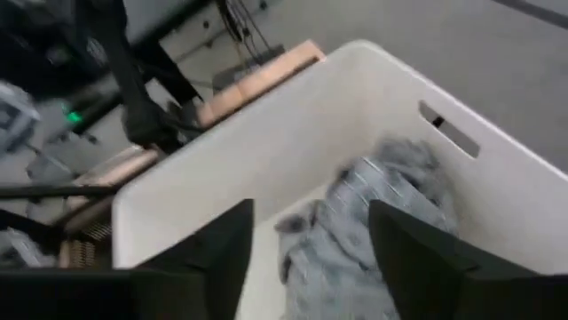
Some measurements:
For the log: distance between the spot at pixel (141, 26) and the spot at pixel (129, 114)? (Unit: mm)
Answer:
215
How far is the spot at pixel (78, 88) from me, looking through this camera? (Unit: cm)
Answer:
40.8
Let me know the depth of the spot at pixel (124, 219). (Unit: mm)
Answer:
341
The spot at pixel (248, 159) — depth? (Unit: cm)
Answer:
40.5
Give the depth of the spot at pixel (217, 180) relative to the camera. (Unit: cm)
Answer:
40.4
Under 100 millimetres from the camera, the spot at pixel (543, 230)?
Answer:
no
